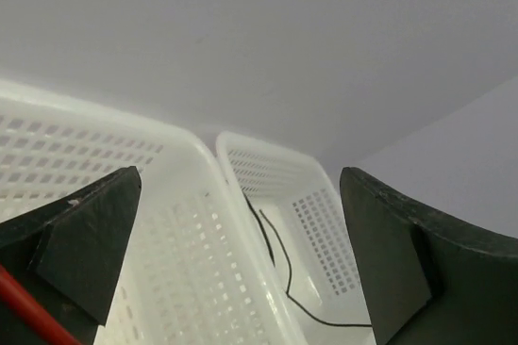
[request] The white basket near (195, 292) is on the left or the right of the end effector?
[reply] left
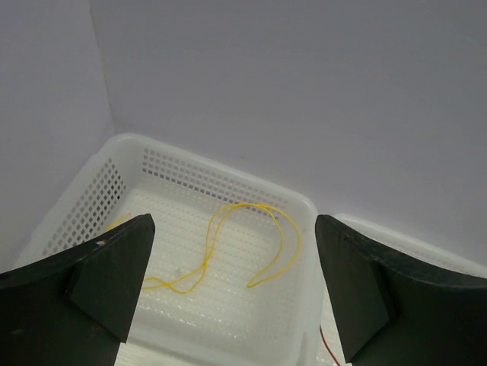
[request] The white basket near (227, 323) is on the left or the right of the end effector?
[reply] left
